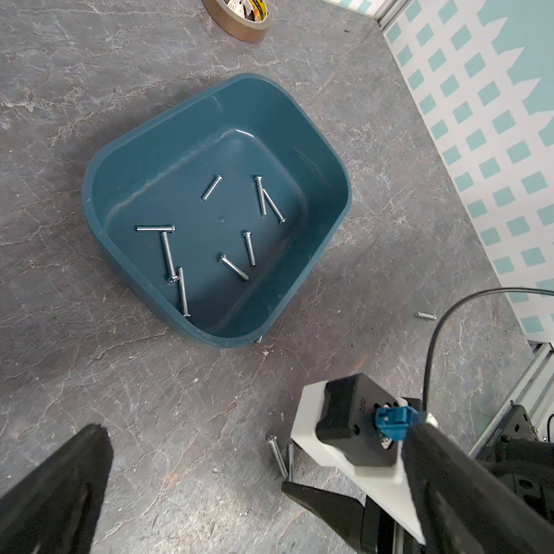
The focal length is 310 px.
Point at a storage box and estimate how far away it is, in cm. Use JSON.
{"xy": [284, 120], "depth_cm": 33.6}
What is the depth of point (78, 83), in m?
0.281
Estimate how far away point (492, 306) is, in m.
0.535
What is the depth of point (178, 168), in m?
0.302
